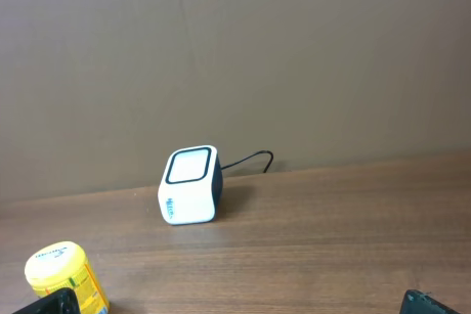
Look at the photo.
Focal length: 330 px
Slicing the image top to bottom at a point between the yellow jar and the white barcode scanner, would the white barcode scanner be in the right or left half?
right
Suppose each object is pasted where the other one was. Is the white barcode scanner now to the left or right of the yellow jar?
left
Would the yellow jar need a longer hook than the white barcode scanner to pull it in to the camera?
no
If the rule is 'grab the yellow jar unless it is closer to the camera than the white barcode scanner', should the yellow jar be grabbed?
no
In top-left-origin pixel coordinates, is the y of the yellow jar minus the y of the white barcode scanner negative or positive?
positive
